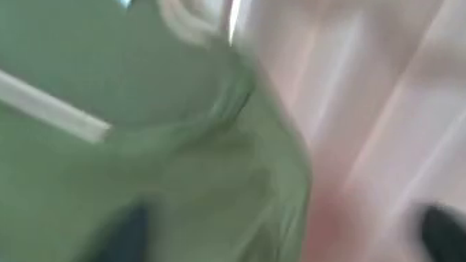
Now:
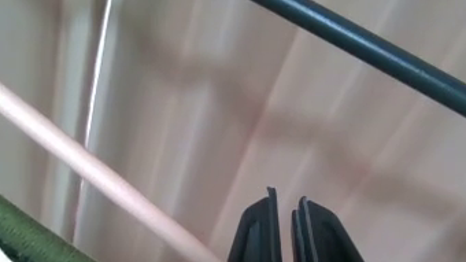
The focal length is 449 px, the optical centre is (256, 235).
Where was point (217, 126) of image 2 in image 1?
[366, 67]
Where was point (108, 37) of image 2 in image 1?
out of view
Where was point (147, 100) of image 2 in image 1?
[290, 39]
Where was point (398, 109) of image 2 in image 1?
out of view
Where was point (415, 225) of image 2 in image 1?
out of view
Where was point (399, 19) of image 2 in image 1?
out of view
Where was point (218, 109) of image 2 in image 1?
[370, 46]
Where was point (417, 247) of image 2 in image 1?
out of view
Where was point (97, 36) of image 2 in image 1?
out of view
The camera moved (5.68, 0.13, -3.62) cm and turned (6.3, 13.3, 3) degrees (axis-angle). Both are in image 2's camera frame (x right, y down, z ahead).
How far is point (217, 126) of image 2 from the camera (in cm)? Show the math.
Same point in image 1: (366, 67)
Lens distortion: small
Without the rotation = (366, 67) rotated by (-6.3, -13.3, -3) degrees = (251, 122)
Disparity in x = 251 − 217 = 34 px
Pixels from centre = 251 − 256 = -5 px
Depth = (focal length × move right − pixels from centre × move ahead) ÷ disparity = (449 × 5.68 − (-5) × (-3.62)) ÷ 34 = (2550.32 − 18.1) ÷ 34 = 2532.22 ÷ 34 = 74.5 cm
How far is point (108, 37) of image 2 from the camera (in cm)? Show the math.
Same point in image 1: out of view, so can't triangulate
Depth ≈ 68.4 cm
